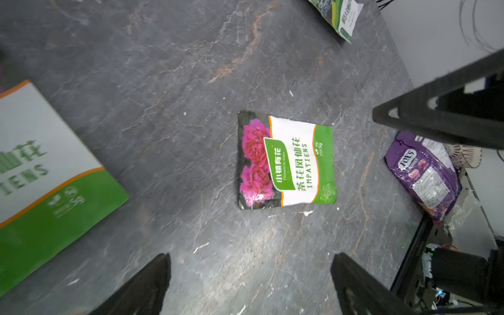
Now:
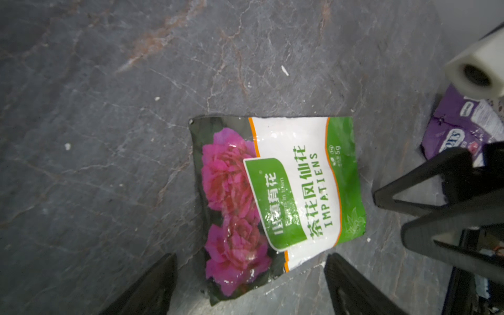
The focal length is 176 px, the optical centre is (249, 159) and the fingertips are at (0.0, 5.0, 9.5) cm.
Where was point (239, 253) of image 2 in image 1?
[257, 183]
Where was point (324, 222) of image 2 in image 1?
[307, 185]
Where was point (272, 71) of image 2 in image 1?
[283, 92]
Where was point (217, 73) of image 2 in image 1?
[254, 89]
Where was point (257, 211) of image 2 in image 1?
[268, 166]
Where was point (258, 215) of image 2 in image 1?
[268, 168]
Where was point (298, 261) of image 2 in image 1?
[289, 202]
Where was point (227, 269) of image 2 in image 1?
[250, 190]
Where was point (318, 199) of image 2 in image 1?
[305, 170]
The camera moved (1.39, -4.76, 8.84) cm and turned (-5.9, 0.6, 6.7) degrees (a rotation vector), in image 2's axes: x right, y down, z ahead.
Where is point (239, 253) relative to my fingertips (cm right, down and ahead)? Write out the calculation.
In image 1: (257, 183)
Lens distortion: small
Without the rotation = (257, 183) rotated by (5.9, -0.6, -6.7) degrees = (257, 164)
Parallax in y = 164 - 253 = -89 px
Pixels from centre = 164 - 159 = 5 px
Depth = (focal length · move down - pixels from centre · move ahead) / parallax = (176 · (-4.76) - 5 · 8.84) / (-89) = (-837.76 - 44.2) / (-89) = -881.96 / (-89) = 9.9 cm
Right of the camera ≈ -0.6 cm
Down from the camera ≈ 5.0 cm
From the fingertips = (right, down, depth) - fingertips = (-0.6, 5.0, 9.9) - (0.0, 5.0, 9.5) = (-0.6, 0.0, 0.4) cm
Is that point where the fingertips would close? yes
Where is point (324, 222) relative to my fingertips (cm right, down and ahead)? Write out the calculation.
In image 1: (307, 185)
Lens distortion: small
Without the rotation = (307, 185) rotated by (5.9, -0.6, -6.7) degrees = (306, 160)
Parallax in y = 160 - 222 = -62 px
Pixels from centre = 160 - 159 = 1 px
Depth = (focal length · move down - pixels from centre · move ahead) / parallax = (176 · (-4.76) - 1 · 8.84) / (-62) = (-837.76 - 8.84) / (-62) = -846.6 / (-62) = 13.7 cm
Right of the camera ≈ 5.8 cm
Down from the camera ≈ 4.6 cm
From the fingertips = (right, down, depth) - fingertips = (5.8, 4.6, 13.7) - (0.0, 5.0, 9.5) = (5.8, -0.4, 4.2) cm
Is that point where the fingertips would close? no
